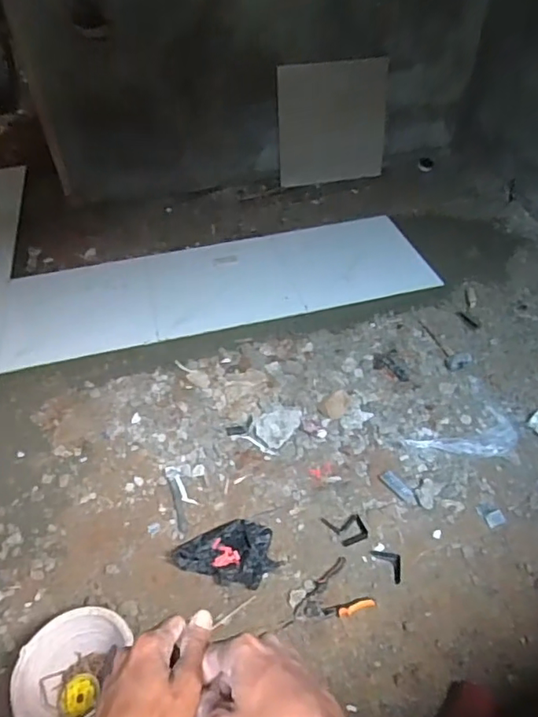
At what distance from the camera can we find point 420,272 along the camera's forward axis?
2.08 m

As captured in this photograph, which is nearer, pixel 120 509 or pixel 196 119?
pixel 120 509

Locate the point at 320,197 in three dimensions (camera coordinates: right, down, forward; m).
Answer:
(0.253, -0.789, 2.616)

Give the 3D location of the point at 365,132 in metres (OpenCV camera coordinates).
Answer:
(0.459, -1.078, 2.543)

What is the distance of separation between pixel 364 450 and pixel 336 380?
291 millimetres

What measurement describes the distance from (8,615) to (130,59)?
2.30 metres

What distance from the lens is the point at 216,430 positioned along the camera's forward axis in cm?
174.4

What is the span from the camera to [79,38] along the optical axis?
2299 mm

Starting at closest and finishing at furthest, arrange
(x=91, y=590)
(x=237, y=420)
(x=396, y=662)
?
(x=396, y=662) → (x=91, y=590) → (x=237, y=420)

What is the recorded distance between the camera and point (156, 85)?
2.54 m

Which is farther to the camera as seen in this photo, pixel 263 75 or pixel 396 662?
pixel 263 75

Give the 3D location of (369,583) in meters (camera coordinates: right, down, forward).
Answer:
(0.260, 0.585, 1.385)

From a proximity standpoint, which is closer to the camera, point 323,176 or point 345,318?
point 345,318

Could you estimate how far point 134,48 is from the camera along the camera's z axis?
7.970ft

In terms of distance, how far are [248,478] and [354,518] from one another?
33.8 cm

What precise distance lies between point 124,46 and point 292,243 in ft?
3.86

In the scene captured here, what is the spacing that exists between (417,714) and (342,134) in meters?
2.27

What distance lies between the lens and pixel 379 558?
1.43 metres

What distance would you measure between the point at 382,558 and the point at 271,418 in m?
0.56

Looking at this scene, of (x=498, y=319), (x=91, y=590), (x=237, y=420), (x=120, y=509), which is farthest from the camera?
(x=498, y=319)

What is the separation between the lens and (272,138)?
267.7 cm

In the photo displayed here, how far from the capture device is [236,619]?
1339 millimetres

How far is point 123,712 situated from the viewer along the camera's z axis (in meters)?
0.38
